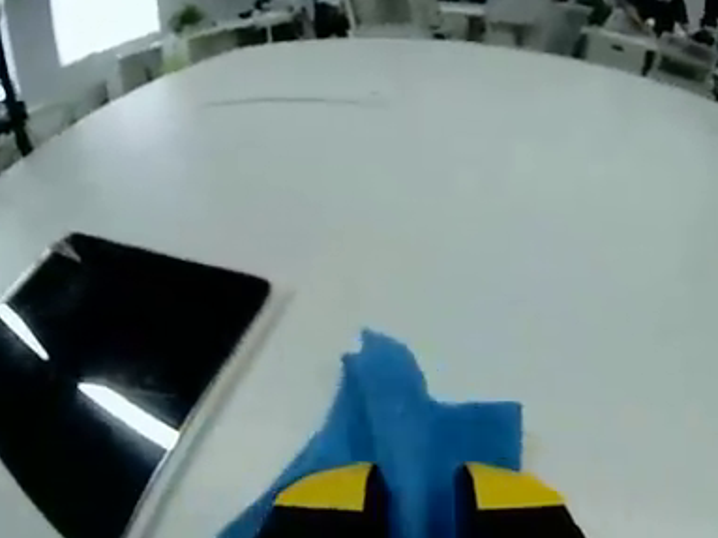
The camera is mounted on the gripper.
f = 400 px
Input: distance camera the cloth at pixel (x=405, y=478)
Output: 101 mm
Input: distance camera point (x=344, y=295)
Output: 195 mm
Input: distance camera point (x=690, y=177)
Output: 286 mm
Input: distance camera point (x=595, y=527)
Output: 96 mm
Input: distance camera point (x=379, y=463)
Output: 105 mm
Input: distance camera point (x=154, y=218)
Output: 278 mm
